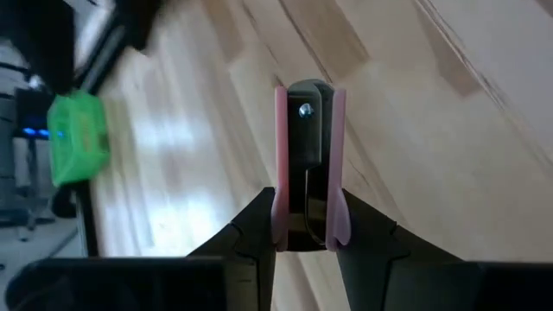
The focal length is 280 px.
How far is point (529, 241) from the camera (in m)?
0.15
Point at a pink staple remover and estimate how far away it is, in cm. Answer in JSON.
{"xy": [309, 212], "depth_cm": 8.8}
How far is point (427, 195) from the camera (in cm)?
18.6
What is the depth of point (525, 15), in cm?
16.1
